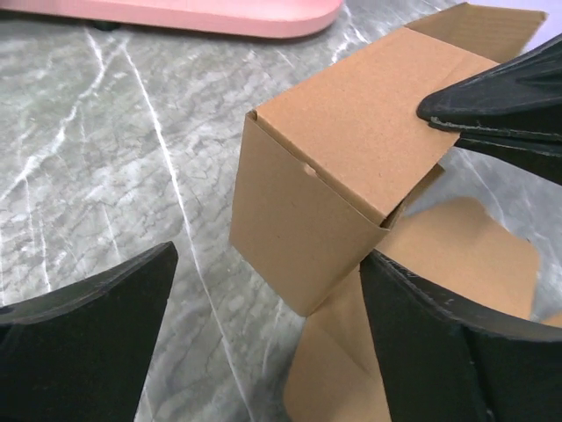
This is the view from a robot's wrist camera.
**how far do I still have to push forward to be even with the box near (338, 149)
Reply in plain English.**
Only counting the approach direction, the box near (338, 149) is forward of the fingertip plane by 9 millimeters.

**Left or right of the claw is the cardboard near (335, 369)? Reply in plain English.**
Relative to the end effector, the cardboard near (335, 369) falls on the right.

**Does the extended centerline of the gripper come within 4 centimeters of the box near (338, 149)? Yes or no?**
No.

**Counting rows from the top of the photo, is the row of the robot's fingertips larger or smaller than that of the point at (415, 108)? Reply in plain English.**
The row number is larger for the robot's fingertips.

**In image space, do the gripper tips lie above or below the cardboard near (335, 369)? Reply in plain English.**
The gripper tips appear above the cardboard near (335, 369) in the shot.

